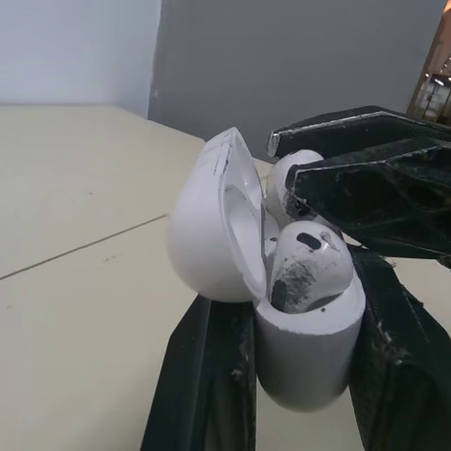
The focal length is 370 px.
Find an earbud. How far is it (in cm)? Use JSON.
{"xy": [313, 267], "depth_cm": 6.4}
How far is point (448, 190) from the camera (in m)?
0.074
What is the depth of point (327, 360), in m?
0.062
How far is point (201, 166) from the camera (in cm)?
6.9
